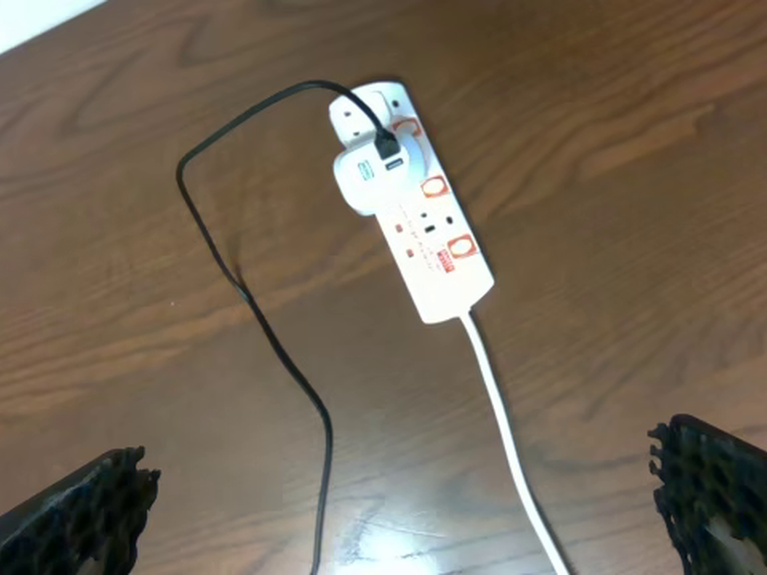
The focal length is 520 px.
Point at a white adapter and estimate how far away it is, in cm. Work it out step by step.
Pixel: (397, 189)
Edge pixels: (357, 107), (458, 315)
Span in pixels = √((458 - 357)² + (315 - 107)²) = 231 px
True span ≈ 18.9 cm
Depth = focal length × true span / span in pixels = 520 × 18.9 / 231 = 42.5 cm
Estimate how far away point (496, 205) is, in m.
0.43
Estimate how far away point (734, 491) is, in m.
0.07
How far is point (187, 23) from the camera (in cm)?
48.7
